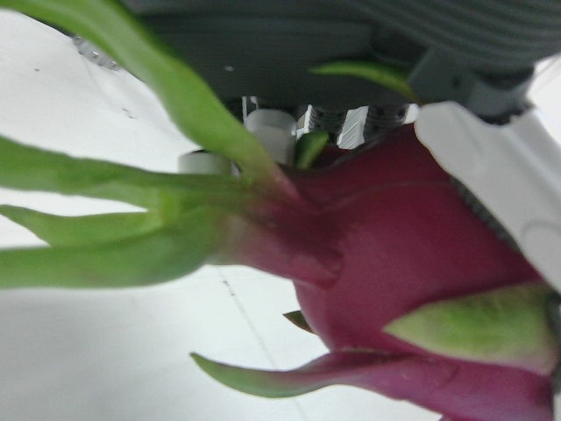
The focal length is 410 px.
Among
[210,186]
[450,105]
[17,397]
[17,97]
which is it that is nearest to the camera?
[450,105]

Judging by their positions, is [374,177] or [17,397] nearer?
[374,177]

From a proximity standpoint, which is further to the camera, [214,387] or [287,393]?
[214,387]

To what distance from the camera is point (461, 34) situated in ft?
0.205

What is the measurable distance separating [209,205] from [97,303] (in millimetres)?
228

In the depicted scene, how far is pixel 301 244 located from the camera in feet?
0.318

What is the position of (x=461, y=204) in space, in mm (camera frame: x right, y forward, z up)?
(42, 94, 1)

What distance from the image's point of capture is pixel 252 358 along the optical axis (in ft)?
1.247

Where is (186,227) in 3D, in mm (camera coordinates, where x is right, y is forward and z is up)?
(-21, 88, -4)

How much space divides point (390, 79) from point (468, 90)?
0.021 metres

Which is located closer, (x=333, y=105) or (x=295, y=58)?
(x=295, y=58)

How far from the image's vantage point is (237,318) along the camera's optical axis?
0.405 m

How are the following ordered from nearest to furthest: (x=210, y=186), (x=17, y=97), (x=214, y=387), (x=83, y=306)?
(x=210, y=186) < (x=83, y=306) < (x=214, y=387) < (x=17, y=97)

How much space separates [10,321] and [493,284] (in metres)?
0.241

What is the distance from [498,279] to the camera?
0.303ft

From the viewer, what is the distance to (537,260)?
7.3 cm

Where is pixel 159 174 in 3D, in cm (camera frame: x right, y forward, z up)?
(-2.9, 9.7, 0.8)

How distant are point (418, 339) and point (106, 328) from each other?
0.782 feet

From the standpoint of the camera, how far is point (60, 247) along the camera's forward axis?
8.7 centimetres

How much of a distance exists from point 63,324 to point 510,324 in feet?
0.813

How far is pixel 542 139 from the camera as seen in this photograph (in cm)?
6.8

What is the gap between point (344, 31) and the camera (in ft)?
0.259
